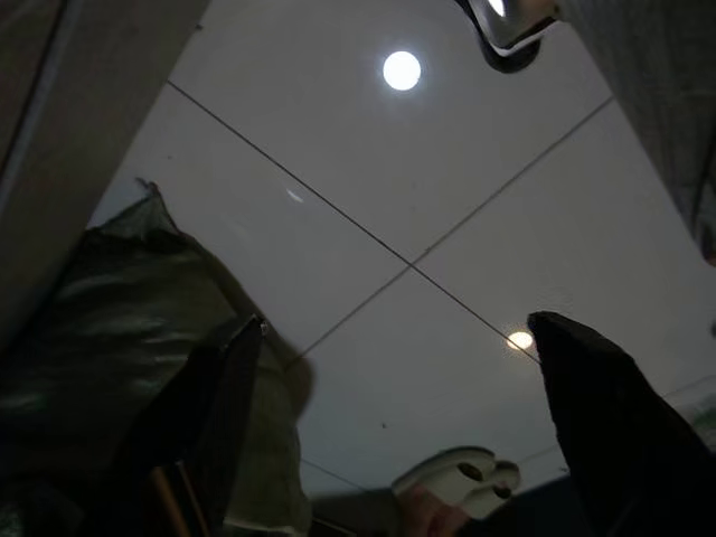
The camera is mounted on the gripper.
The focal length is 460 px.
Looking at this photo, is the surface at x=365, y=302 farther from the camera than the surface at x=543, y=82? -> yes
Which is further into the scene, the surface at x=394, y=203 or the surface at x=473, y=364? -> the surface at x=473, y=364
distance camera the surface at x=225, y=270 -> 73.0 cm
I'd like the distance from the camera to the surface at x=142, y=286. -> 62.4 cm
Estimate the camera's range to the surface at x=499, y=181. -> 61.6 cm
